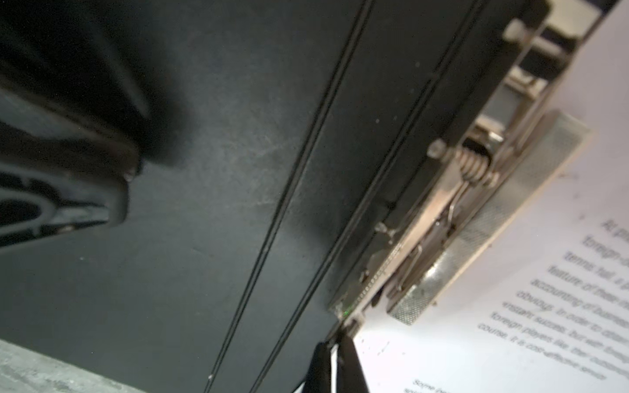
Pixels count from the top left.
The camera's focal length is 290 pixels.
Pick the nearer of the metal clip at (473, 214) and pixel (257, 262).
Answer: That's the metal clip at (473, 214).
pixel (206, 184) further from lens than pixel (230, 359)
(yes/no)
Answer: No
How far off is pixel (250, 332) from whoever took this picture?
Answer: It's 115 millimeters away.
